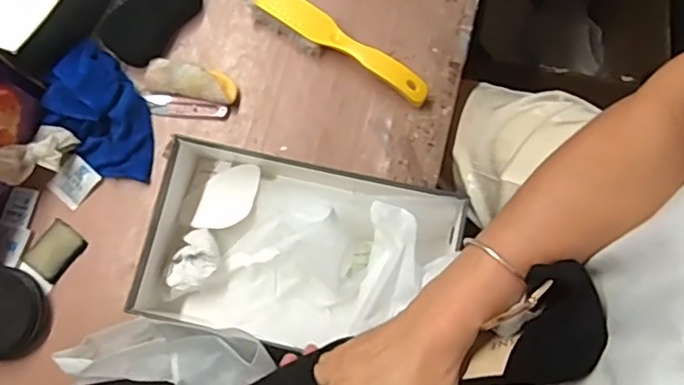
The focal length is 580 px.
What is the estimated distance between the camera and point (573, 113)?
595 millimetres

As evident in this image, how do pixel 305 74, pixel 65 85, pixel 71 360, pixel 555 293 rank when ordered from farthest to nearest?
pixel 305 74, pixel 65 85, pixel 71 360, pixel 555 293

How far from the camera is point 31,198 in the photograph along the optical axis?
2.097 feet

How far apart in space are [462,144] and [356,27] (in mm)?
187

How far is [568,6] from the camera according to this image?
130.7 centimetres

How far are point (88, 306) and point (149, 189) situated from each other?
14.2 centimetres

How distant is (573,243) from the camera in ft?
1.194

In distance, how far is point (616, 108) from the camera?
35.9 centimetres

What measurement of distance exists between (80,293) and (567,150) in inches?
20.38

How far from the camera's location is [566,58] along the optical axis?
1.316m

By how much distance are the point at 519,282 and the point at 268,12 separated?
430 millimetres

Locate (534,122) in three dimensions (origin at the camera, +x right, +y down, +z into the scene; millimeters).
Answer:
(202, -74, 614)

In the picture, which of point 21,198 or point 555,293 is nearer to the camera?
point 555,293

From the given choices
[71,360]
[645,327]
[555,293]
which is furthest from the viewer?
[71,360]

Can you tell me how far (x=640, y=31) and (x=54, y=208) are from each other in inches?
46.04

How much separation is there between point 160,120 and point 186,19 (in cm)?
12.8

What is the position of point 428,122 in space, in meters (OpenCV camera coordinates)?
(0.098, -0.080, 0.658)

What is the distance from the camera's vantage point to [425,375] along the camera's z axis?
1.232ft

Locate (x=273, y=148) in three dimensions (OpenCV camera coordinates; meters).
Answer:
(-0.080, -0.051, 0.661)

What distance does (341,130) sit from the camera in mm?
660

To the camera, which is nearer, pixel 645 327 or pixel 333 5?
pixel 645 327

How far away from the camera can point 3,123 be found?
23.29 inches
